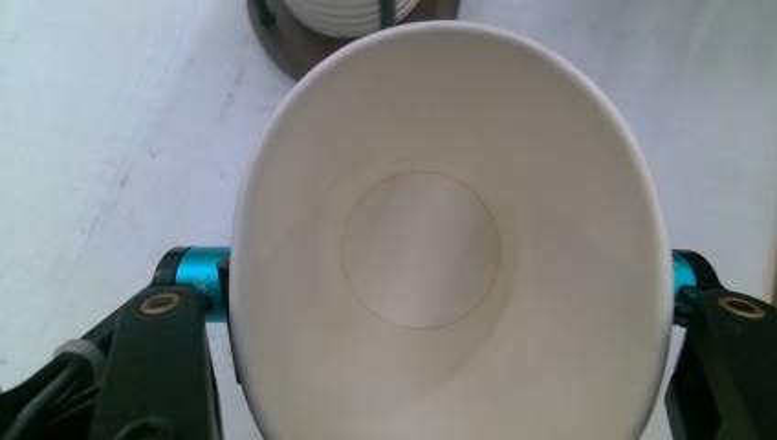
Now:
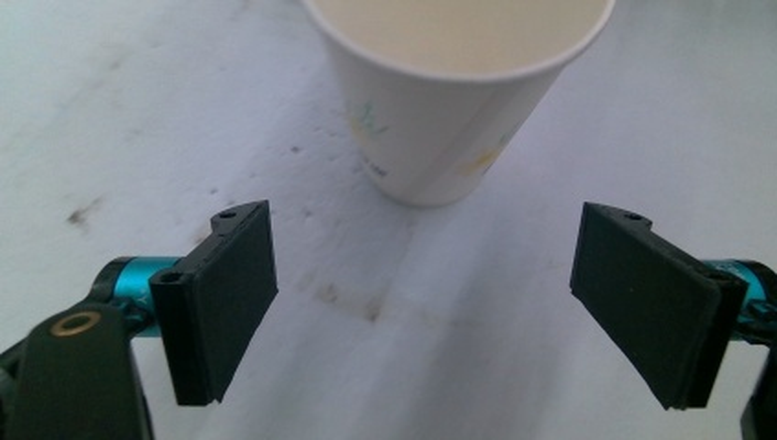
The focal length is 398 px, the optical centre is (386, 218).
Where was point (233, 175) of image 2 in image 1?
hidden
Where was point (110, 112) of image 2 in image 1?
[125, 239]
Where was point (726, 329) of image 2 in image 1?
on the gripper
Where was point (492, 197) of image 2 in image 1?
hidden
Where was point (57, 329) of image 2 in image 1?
on the gripper
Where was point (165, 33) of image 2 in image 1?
[155, 143]
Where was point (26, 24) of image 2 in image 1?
[22, 148]
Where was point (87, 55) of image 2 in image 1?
[88, 177]
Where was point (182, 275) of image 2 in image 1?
on the gripper
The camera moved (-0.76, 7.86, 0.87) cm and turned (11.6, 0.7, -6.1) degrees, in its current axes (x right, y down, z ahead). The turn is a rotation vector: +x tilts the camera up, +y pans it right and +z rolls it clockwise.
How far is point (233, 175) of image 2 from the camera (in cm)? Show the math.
In image 1: hidden, so can't triangulate
Depth by eye ~ 15.7 cm
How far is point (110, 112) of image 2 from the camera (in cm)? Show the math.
In image 1: (125, 239)
Lens distortion: small
With the camera's turn undone = (125, 239) rotated by (-11.6, -0.7, 6.1) degrees = (106, 293)
Shift in y = 293 - 112 = 181 px
Pixels from centre = 293 - 218 = 75 px
Depth = (focal length * move down - pixels from centre * move ahead) / shift = (398 * 7.86 - 75 * 0.87) / 181 = (3128.28 - 65.25) / 181 = 3063.03 / 181 = 16.9 cm
